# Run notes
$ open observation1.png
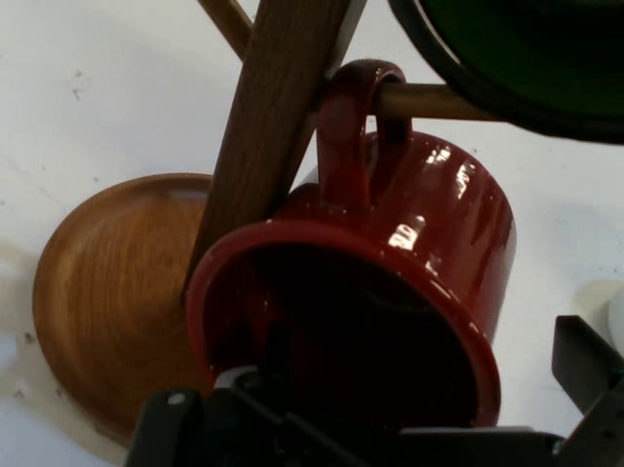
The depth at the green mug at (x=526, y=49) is 13 cm.
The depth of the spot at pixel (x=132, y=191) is 29 cm.
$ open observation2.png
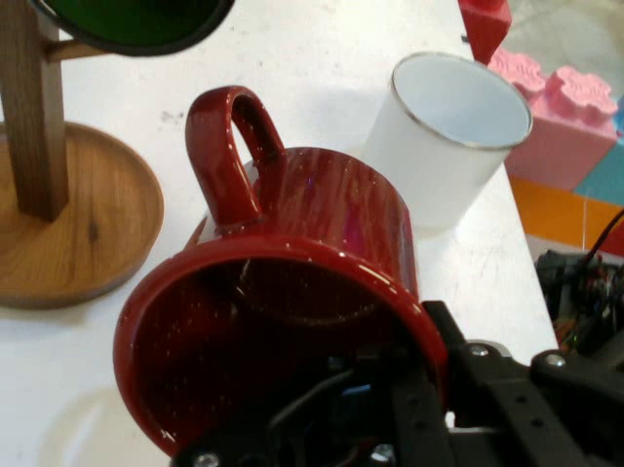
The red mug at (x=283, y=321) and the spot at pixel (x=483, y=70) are 32 cm apart.
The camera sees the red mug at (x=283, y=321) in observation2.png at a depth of 22 cm.
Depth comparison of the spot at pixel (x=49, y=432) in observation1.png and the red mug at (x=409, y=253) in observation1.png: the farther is the spot at pixel (x=49, y=432) in observation1.png.
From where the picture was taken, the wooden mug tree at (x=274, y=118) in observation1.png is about 18 cm away.
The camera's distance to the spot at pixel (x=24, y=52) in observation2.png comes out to 28 cm.
